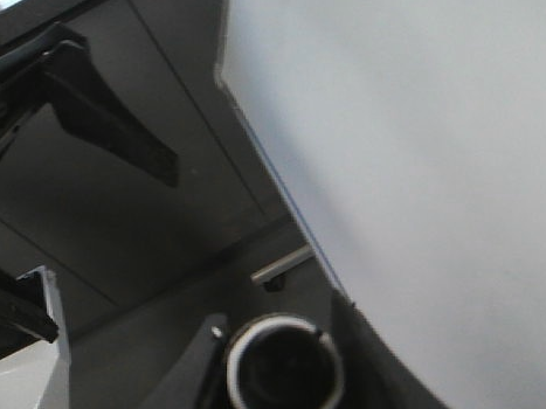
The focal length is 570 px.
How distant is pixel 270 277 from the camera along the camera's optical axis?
1361 millimetres

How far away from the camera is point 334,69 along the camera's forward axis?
0.54 metres

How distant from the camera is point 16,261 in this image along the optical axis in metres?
1.19

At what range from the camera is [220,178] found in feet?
4.01

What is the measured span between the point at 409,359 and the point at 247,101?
0.41 metres

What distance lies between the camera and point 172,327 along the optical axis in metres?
1.41

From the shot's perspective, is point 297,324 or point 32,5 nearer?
point 297,324

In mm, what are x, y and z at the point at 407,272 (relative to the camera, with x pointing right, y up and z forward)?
(113, -57, 484)

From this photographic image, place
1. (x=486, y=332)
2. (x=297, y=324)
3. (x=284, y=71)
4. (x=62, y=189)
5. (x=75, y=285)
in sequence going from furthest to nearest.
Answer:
1. (x=75, y=285)
2. (x=62, y=189)
3. (x=284, y=71)
4. (x=486, y=332)
5. (x=297, y=324)

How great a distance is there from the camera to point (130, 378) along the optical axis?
1.37 metres

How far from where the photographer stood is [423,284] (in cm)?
46.5

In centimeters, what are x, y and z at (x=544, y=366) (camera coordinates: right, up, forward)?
(17.0, -10.2, 36.5)

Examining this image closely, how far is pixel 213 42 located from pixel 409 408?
91.6cm

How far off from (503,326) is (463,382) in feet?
0.24

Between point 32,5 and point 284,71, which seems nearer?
point 284,71

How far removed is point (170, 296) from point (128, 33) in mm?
772

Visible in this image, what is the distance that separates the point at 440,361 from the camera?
465 millimetres

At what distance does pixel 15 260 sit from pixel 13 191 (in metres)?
0.20

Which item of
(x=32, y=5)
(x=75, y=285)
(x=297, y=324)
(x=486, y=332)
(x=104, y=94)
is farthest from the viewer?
(x=75, y=285)

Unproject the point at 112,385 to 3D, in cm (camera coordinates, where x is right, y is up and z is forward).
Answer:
(-37.8, -42.7, 137.4)

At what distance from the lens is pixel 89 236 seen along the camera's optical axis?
1209 mm

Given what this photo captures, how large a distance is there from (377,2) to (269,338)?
41.8 centimetres

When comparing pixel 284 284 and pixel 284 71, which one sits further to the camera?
pixel 284 284
